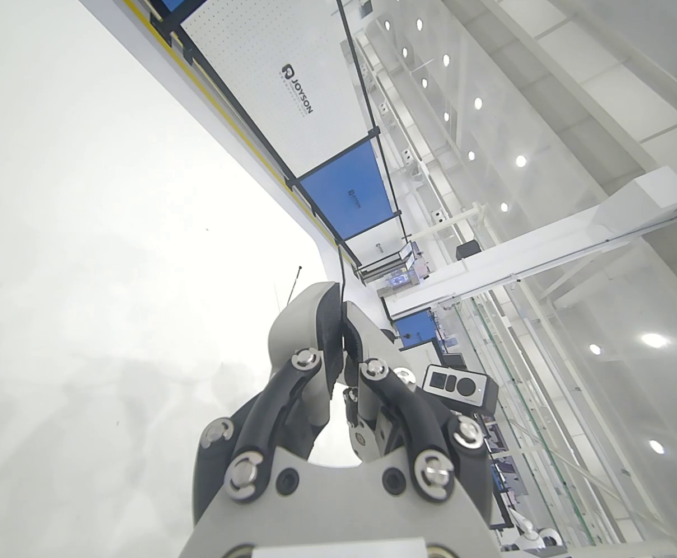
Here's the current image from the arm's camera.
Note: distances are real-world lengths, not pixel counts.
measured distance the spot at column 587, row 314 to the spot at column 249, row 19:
15.8 ft
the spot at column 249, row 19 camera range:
5.1 ft
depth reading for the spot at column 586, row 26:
7.9 ft
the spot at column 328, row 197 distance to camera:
9.6 ft
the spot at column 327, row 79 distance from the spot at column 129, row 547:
7.9 ft
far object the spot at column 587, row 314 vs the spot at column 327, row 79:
The spot at column 587, row 314
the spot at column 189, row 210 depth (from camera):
1.1 ft
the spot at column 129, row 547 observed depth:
0.5 ft
